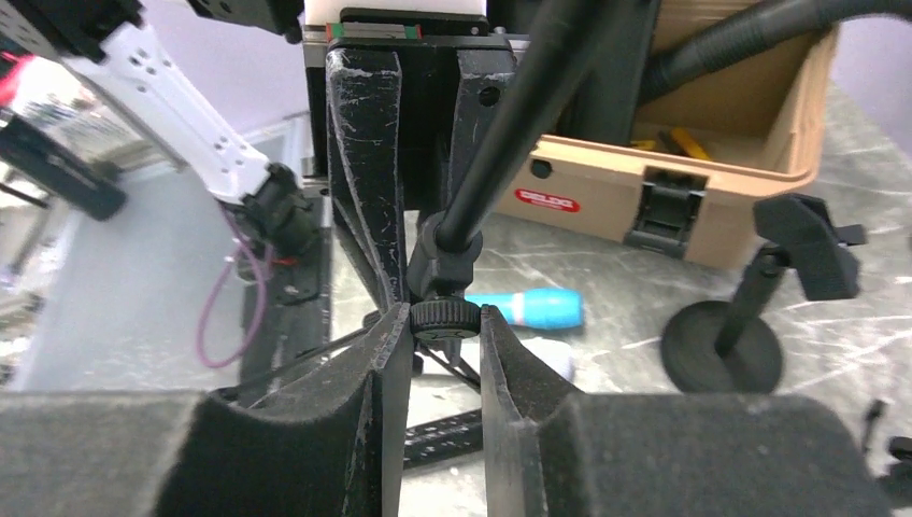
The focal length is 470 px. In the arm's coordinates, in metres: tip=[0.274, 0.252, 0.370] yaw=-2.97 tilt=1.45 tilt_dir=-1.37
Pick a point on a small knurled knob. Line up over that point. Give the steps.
Small knurled knob: pixel (443, 315)
Going straight down, the gripper lands at: (446, 315)
Error right in the picture: about 0.002 m
Error up in the picture: about -0.005 m
Picture right, in the arm's axes = (cos(yaw), sin(yaw)) = (cos(-2.97), sin(-2.97)) = (-0.985, -0.171)
Picture up, in the arm's axes = (-sin(yaw), cos(yaw)) = (0.171, -0.985)
Move = error right * picture right + error up * picture up = 0.002 * (-0.985, -0.171) + (-0.005) * (0.171, -0.985) = (-0.003, 0.005) m
New position = tip + move = (0.274, 0.252) + (-0.003, 0.005) = (0.271, 0.257) m
Distance to move = sqrt((-0.003)^2 + 0.005^2) = 0.006 m
Lined up before moving (within 0.02 m)? 0.006 < 0.02, so yes
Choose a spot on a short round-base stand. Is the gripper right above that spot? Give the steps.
Short round-base stand: pixel (722, 345)
Going straight down, the gripper lands at: (446, 315)
Error right in the picture: about 0.182 m
Error up in the picture: about 0.102 m, ignoring height (the point only appears below the landing spot because of the viewpoint)
Picture right, in the arm's axes = (cos(yaw), sin(yaw)) = (cos(-2.97), sin(-2.97)) = (-0.985, -0.171)
Picture up, in the arm's axes = (-sin(yaw), cos(yaw)) = (0.171, -0.985)
Move = error right * picture right + error up * picture up = 0.182 * (-0.985, -0.171) + 0.102 * (0.171, -0.985) = (-0.162, -0.132) m
New position = tip + move = (0.274, 0.252) + (-0.162, -0.132) = (0.112, 0.120) m
Distance to move = sqrt((-0.162)^2 + (-0.132)^2) = 0.209 m
Lined up (within 0.02 m)? 0.209 >= 0.02, so no
